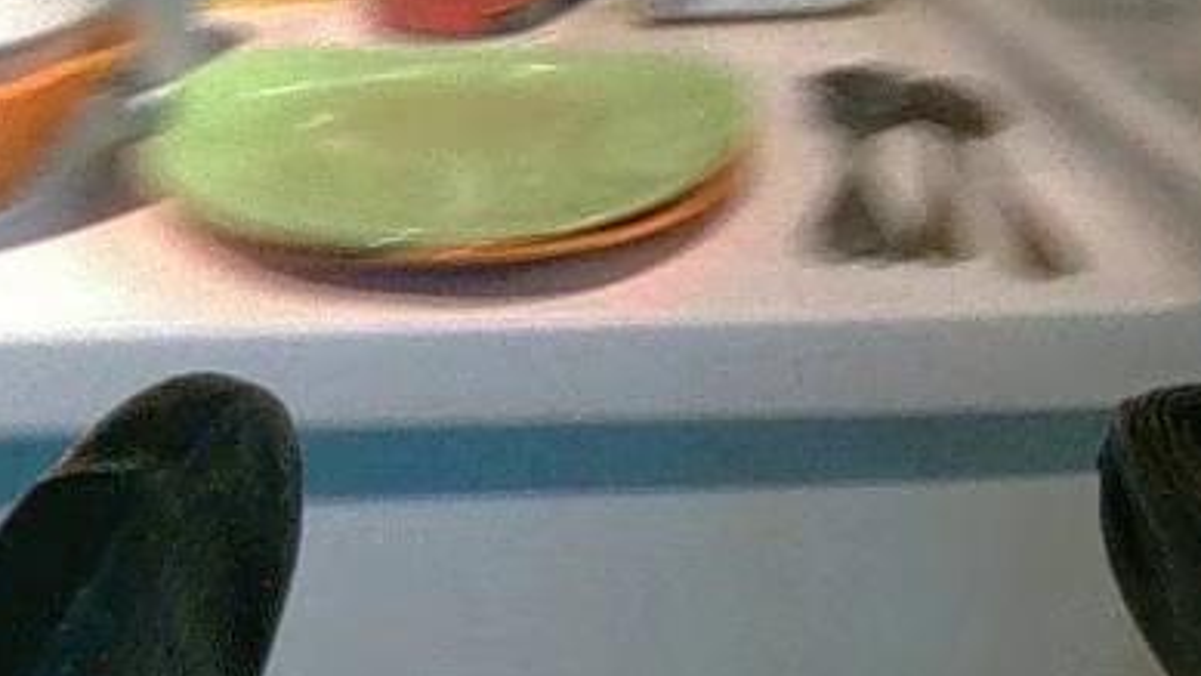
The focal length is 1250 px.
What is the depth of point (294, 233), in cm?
38.8
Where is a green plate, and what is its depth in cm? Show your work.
Pixel: (328, 146)
Endpoints: (143, 149), (739, 149)
Size in pixels = 739 - 143 = 596 px
Real size ≈ 21.1 cm
Depth = focal length · real size / size in pixels = 1250 · 21.1 / 596 = 44.3 cm
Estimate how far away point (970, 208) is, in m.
0.43
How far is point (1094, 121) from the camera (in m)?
0.46
